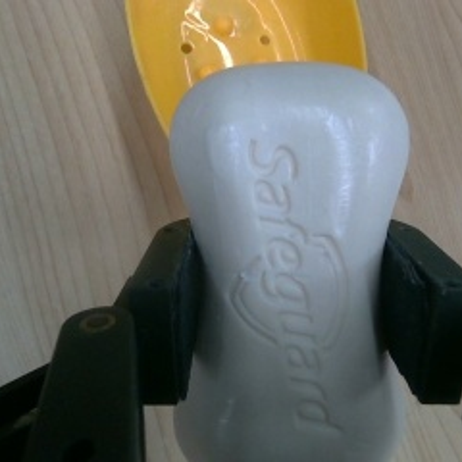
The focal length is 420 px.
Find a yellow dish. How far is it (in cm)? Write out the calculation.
Position in the image: (249, 39)
Endpoints: (139, 68), (361, 29)
Size in pixels = √((361 − 139)² + (68 − 29)²) = 225 px
Real size ≈ 9.9 cm
Depth = focal length × real size / size in pixels = 420 × 9.9 / 225 = 18.5 cm
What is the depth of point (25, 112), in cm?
17.4
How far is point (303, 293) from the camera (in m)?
0.068
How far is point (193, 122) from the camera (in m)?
0.068
